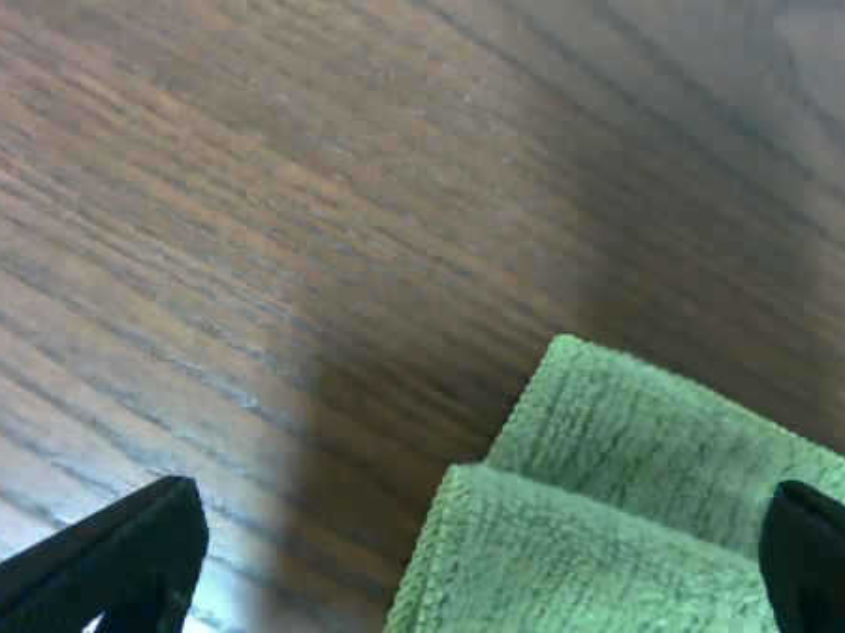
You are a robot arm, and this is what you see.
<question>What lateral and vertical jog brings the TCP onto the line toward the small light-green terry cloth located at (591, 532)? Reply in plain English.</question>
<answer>Needs 2.7 centimetres right and 3.6 centimetres down to point at the small light-green terry cloth.</answer>
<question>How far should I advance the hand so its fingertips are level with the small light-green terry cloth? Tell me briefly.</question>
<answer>2.9 centimetres or so.</answer>
